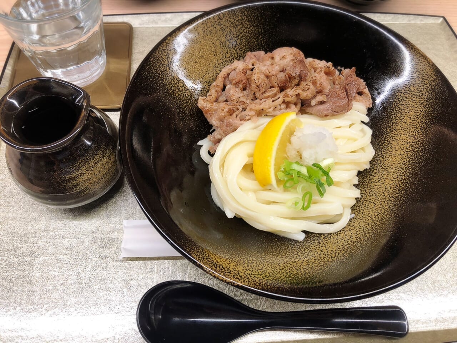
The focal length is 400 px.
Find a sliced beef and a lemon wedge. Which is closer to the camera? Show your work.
Sliced beef: pixel (279, 90), depth ≈ 31.6 cm
Lemon wedge: pixel (274, 148), depth ≈ 26.9 cm
Depths: 26.9 < 31.6
Closer: lemon wedge
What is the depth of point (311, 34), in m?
0.348
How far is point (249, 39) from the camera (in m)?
0.350
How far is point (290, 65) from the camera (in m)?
0.318
